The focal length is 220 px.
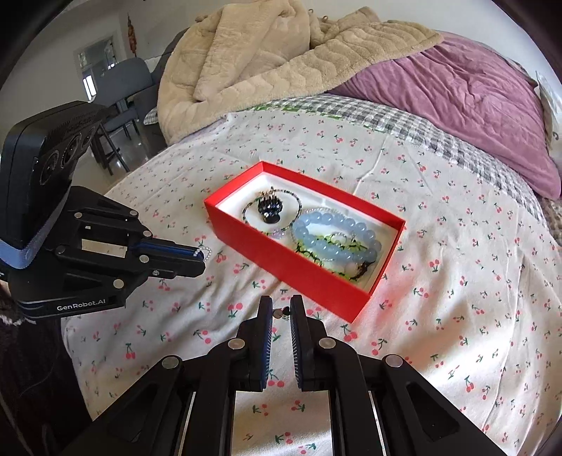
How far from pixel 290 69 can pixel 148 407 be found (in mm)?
748

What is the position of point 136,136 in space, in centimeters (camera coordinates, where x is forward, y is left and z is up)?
(190.5, 173.7, 132.3)

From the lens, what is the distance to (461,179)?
25.1 centimetres

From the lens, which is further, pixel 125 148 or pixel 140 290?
pixel 125 148

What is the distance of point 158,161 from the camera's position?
43.3cm

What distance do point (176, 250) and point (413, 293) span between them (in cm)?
21.4

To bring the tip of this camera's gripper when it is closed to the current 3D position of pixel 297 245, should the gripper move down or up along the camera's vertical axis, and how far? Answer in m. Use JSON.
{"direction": "up", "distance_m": 0.038}

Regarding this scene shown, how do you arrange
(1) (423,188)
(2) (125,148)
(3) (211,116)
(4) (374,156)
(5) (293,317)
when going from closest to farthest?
(5) (293,317) < (1) (423,188) < (4) (374,156) < (3) (211,116) < (2) (125,148)

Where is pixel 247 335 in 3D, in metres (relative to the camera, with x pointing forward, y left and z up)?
(0.086, 0.015, -0.038)

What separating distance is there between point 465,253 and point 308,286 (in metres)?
0.205

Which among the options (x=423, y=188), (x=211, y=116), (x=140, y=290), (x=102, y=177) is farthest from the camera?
(x=102, y=177)

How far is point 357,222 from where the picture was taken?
0.199 metres

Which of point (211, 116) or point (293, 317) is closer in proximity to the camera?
point (293, 317)

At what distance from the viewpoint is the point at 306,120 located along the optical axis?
0.376m

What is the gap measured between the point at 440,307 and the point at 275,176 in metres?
0.231

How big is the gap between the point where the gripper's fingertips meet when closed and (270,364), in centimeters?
7.0

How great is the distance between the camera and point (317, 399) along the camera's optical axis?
13.3 centimetres

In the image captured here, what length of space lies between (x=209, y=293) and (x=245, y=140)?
30.9cm

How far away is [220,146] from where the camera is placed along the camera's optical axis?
0.385 meters

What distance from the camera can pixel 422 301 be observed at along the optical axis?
0.175 metres

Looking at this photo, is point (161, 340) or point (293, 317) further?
point (161, 340)

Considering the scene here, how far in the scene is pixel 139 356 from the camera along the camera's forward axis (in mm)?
159

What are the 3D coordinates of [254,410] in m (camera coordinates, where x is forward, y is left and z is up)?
(0.133, 0.022, -0.129)

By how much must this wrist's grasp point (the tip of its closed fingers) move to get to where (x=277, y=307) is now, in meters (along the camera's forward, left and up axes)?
(0.060, 0.005, -0.018)

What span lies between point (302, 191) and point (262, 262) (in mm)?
87

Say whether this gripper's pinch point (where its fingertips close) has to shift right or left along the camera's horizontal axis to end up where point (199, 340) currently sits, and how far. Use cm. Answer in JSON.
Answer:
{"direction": "left", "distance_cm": 7.6}

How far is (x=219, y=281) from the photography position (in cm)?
21.2
